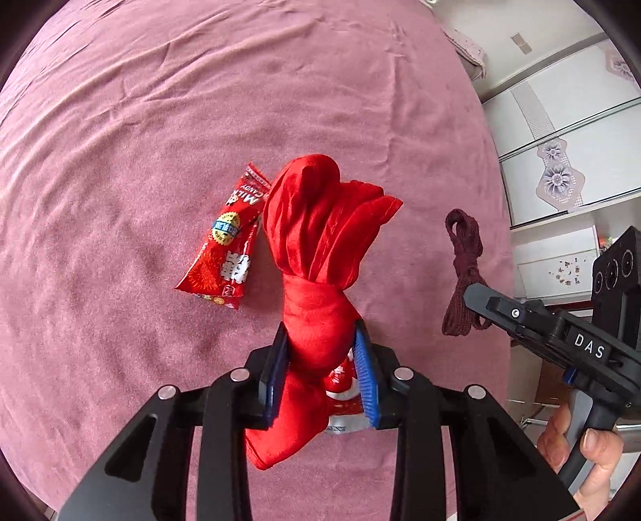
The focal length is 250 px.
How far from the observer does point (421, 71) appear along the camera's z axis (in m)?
0.371

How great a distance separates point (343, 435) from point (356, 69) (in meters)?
0.469

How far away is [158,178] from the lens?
6.59 inches

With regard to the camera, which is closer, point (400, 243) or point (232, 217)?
point (232, 217)

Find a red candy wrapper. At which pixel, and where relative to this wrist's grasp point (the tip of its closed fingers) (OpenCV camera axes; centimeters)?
(224, 245), offset (-7.0, -5.1, 3.9)

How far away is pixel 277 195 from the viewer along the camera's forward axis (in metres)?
0.102

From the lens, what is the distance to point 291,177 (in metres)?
0.098

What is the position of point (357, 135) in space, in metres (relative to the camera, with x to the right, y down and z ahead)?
(0.041, -0.154, 0.256)

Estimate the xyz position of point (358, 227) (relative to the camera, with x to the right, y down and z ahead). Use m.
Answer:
(0.016, -0.017, 0.104)

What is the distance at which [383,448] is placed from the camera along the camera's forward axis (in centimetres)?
20.8

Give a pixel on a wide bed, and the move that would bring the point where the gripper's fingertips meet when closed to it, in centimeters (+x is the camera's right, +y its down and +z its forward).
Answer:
[160,140], offset (-14.9, -15.2, 3.9)

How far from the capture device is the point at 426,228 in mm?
275

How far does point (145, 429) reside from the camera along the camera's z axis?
4.7cm

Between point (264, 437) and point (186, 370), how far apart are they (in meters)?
0.092

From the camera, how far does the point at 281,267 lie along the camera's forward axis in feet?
0.348

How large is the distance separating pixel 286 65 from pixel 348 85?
3.49 inches

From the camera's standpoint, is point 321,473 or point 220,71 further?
point 220,71

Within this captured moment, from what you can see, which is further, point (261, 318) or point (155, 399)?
point (261, 318)

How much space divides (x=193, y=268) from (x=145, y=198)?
8.0cm
